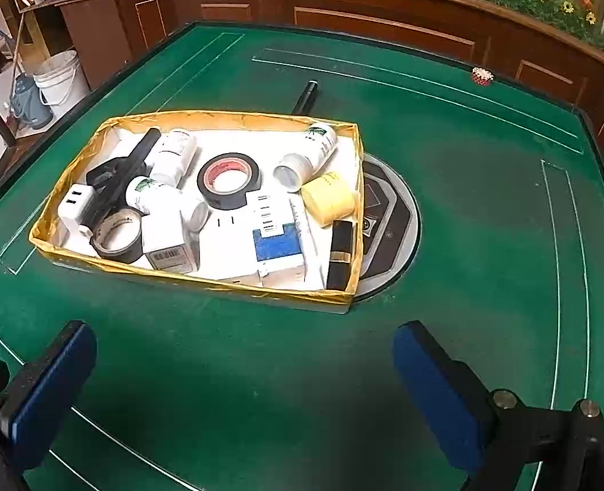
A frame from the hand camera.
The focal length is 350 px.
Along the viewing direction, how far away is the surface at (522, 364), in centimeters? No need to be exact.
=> 25 cm
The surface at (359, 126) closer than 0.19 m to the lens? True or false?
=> false
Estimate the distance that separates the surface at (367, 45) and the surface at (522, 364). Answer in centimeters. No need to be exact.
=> 55 cm
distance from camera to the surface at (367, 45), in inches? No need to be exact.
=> 22 in
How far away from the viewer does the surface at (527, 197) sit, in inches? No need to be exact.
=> 14 in
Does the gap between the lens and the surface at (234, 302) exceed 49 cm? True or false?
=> false
